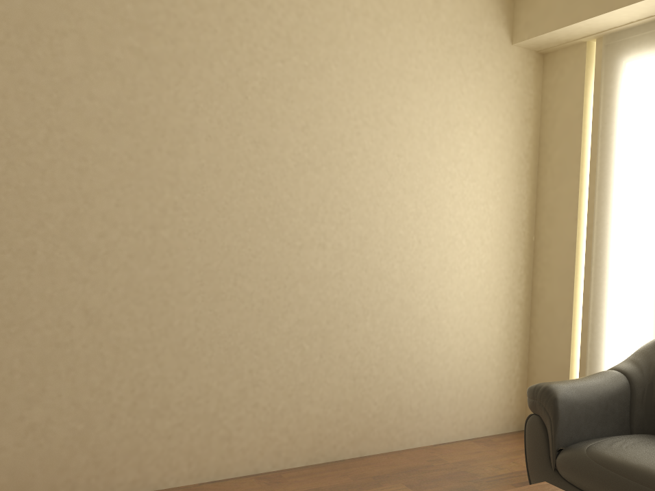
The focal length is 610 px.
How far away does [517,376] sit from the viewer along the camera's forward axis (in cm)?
414

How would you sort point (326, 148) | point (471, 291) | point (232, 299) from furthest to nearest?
point (471, 291), point (326, 148), point (232, 299)

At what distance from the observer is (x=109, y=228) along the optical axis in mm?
2840

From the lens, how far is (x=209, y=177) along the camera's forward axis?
10.0 feet

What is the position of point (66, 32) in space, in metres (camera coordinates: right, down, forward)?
(-1.16, -0.95, 2.72)

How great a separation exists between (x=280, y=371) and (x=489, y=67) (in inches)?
92.0

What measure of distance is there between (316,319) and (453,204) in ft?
3.86

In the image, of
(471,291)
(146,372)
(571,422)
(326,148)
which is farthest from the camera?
(471,291)

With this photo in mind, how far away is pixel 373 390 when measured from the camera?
3580mm

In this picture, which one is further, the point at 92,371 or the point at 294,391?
the point at 294,391

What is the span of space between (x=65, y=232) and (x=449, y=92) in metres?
2.37

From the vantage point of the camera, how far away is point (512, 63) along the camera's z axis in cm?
402

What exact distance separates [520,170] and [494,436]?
1790 millimetres

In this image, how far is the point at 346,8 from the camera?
11.1 ft

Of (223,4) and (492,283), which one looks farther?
(492,283)

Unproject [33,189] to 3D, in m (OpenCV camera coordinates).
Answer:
(-1.29, -0.25, 2.68)

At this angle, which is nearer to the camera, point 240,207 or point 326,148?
point 240,207

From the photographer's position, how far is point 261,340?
3.22 m

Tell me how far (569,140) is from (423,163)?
1.04 meters

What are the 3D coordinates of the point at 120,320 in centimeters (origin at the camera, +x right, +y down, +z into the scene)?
(-98, 35, 288)

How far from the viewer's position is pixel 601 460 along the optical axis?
248 centimetres

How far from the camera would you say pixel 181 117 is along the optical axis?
2.98 m

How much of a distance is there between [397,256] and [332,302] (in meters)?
0.50
